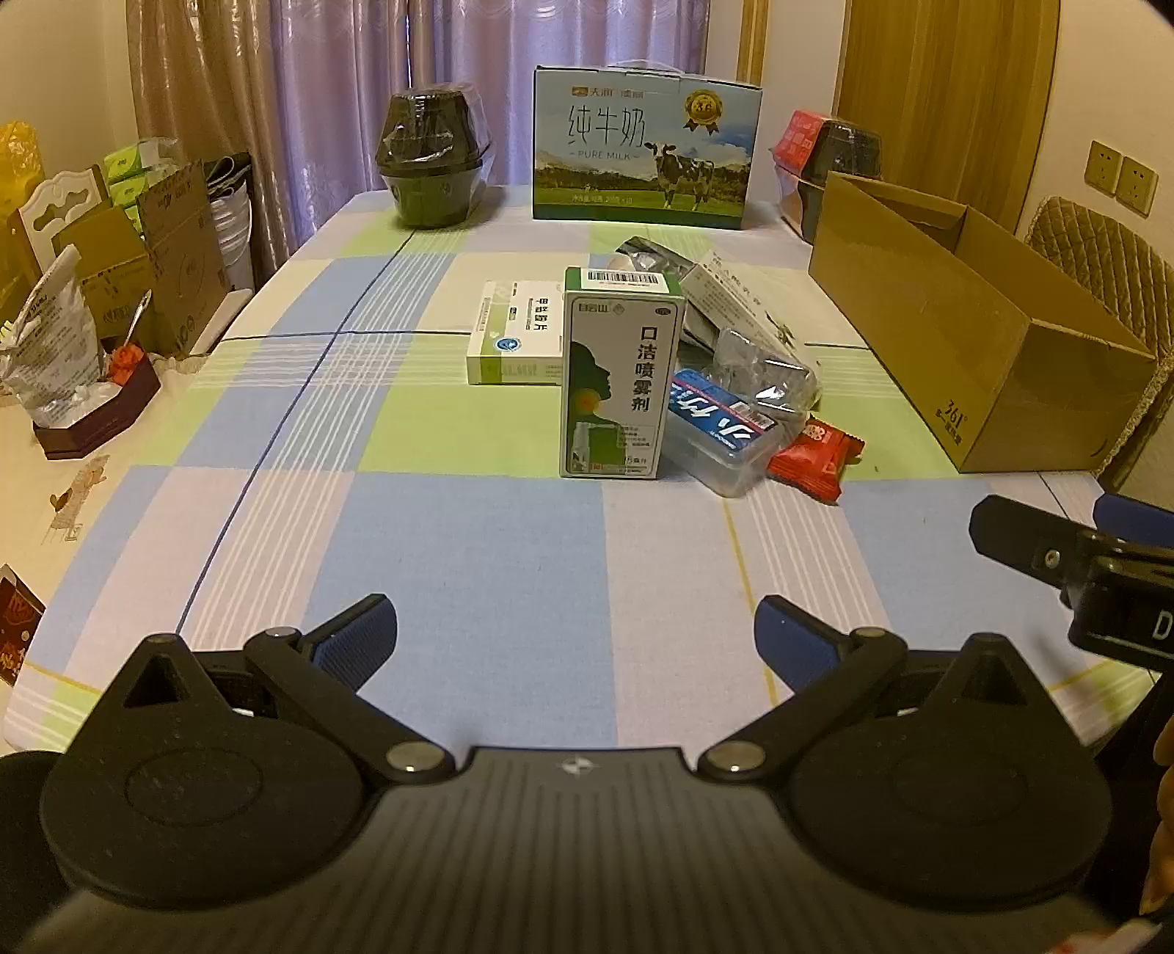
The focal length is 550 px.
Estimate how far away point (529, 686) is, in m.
0.213
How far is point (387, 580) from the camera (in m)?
0.246
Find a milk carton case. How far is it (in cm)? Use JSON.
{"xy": [646, 155], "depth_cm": 59.5}
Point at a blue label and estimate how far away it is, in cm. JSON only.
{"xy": [723, 434], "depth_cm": 29.9}
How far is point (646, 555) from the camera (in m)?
0.270
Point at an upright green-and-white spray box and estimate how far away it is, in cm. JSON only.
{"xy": [622, 375], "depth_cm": 26.8}
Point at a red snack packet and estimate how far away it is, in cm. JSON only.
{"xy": [815, 459], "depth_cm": 30.4}
